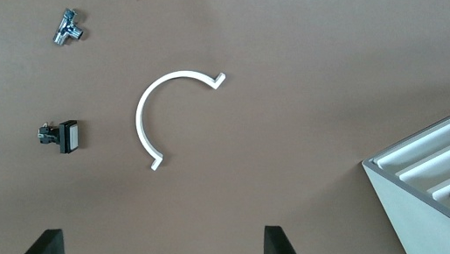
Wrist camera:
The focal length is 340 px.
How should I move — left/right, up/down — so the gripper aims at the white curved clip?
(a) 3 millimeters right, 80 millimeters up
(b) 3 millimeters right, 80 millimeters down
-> a
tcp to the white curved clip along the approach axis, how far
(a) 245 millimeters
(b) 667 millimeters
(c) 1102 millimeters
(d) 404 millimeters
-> d
